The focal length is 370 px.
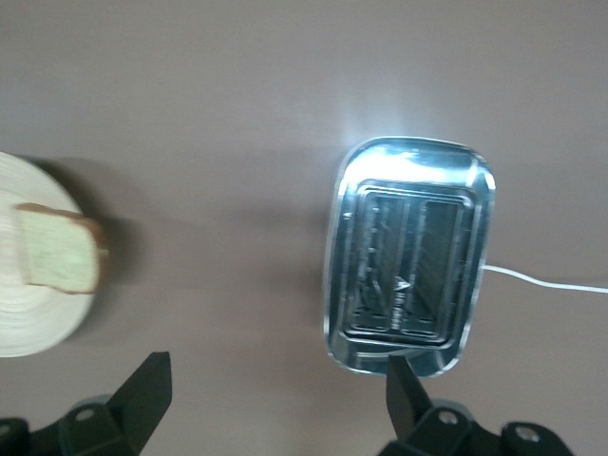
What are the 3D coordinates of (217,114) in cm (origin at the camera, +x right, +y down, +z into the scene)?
(-12.9, -16.7, 53.2)

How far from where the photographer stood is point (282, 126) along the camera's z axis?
1.740 feet

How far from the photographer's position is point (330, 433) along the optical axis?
0.61 meters

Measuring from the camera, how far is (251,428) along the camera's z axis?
2.033ft

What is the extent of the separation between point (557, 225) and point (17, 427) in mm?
628

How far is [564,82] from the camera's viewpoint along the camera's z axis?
0.50 metres

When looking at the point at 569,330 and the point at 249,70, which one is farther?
the point at 569,330

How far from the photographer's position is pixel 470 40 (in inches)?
19.65

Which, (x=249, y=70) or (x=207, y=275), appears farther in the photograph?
(x=207, y=275)

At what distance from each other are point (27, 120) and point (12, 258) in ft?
0.71

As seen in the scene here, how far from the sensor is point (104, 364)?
2.002 ft

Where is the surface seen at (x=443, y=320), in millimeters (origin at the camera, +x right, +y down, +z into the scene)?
(146, 97, 391)

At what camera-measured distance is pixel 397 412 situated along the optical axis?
0.14 meters

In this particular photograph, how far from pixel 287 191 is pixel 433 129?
228 mm

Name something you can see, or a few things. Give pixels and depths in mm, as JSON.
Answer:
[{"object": "toaster", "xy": [408, 256], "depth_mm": 371}]

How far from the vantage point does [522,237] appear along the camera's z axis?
54.3cm

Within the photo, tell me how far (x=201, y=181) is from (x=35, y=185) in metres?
0.24

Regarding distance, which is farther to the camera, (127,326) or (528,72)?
(127,326)
